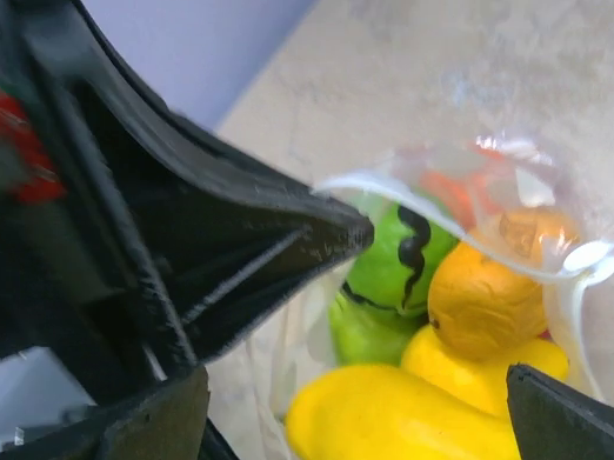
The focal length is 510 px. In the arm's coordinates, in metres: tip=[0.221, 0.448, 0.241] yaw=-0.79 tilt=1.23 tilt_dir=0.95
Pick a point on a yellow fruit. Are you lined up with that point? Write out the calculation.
Yellow fruit: pixel (407, 448)
Spot straight below the gripper: (446, 416)
Error right in the image ≈ -0.017 m
Error up in the image ≈ -0.013 m
Image right, in the arm's axes = (cos(yaw), sin(yaw)) = (cos(-0.79), sin(-0.79)) = (0.704, -0.710)
Image up, in the arm's axes = (-sin(yaw), cos(yaw)) = (0.710, 0.704)
Move = error right · image right + error up · image up = -0.017 · (0.704, -0.710) + (-0.013) · (0.710, 0.704) = (-0.021, 0.003) m
Target = tip + move = (0.221, 0.448) + (-0.021, 0.003) = (0.200, 0.451) m
Distance to move = √((-0.021)² + 0.003²) = 0.021 m
Lined up (within 0.02 m)? 0.021 ≥ 0.02, so no
